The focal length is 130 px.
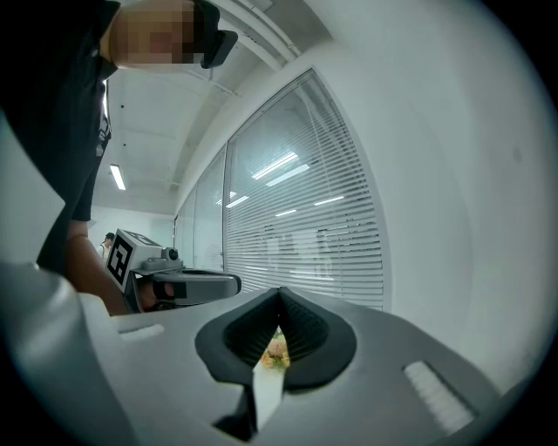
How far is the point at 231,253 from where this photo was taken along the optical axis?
103.0 cm

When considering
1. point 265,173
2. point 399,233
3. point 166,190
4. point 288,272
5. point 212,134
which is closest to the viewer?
point 399,233

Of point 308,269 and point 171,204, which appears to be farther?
point 171,204

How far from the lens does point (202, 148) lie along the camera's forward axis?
7.204ft

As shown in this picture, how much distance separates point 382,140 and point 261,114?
104.3 centimetres

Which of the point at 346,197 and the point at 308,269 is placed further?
the point at 308,269

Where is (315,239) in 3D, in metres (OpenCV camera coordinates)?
(0.163, 0.078, 0.572)

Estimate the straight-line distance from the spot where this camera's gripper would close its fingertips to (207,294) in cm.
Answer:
7.9

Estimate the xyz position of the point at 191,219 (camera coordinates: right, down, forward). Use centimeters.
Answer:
(-154.3, -4.6, 208.4)

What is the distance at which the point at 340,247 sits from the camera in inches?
19.47

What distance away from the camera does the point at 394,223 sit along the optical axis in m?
0.349

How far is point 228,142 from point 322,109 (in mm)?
1127

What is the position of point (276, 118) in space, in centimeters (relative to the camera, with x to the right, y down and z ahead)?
(-1.4, -77.0, 83.9)

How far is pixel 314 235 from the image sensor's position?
57.6cm

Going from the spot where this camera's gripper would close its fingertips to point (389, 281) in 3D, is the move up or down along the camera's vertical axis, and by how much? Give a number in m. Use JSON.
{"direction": "down", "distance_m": 0.145}

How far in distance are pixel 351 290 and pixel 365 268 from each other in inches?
4.04

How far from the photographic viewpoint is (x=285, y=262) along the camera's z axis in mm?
666

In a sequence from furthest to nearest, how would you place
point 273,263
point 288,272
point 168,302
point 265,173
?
point 265,173, point 273,263, point 288,272, point 168,302

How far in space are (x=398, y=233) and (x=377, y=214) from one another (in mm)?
92

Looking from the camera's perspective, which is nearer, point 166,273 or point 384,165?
point 166,273

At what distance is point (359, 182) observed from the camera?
0.463 m

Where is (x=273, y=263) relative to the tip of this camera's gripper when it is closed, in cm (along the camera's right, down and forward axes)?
(-2.3, 18.3, 61.3)

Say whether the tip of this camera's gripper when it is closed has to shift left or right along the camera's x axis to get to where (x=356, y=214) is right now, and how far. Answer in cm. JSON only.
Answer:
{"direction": "right", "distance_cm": 30.7}

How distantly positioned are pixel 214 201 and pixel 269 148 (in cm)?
90.0

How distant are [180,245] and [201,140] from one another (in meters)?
2.572

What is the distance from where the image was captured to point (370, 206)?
1.416ft

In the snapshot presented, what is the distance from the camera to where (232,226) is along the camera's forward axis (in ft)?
3.464
